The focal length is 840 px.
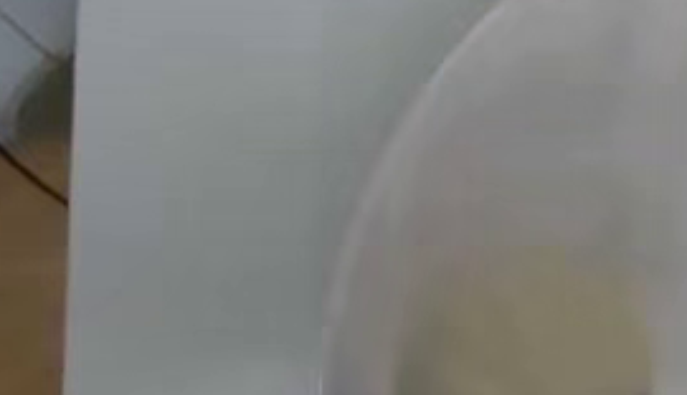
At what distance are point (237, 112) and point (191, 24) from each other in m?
0.03

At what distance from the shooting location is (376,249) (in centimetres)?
23.1

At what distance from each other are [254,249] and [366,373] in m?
0.05

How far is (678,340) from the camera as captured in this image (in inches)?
9.53

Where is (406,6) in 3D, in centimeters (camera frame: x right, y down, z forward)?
(2.0, -5.7, 25.5)

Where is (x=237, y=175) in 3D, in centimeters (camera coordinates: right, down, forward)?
(-3.0, -0.6, 25.7)

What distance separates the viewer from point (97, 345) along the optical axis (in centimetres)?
25.8

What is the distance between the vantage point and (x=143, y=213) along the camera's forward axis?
258 millimetres

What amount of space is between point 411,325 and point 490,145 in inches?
2.37

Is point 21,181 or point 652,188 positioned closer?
point 652,188

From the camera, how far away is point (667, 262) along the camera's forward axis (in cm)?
24.2

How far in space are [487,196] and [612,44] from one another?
57 millimetres

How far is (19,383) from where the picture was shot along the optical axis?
1069mm

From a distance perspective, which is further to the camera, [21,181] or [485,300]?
[21,181]

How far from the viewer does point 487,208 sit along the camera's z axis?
0.24m

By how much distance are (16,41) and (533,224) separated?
66.5cm

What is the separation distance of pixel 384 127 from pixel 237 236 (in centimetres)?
5.4

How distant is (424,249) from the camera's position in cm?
23.4

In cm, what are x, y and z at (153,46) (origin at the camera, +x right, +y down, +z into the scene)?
(-5.4, -4.4, 25.9)

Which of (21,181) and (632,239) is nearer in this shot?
(632,239)

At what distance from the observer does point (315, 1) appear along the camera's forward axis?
10.09 inches
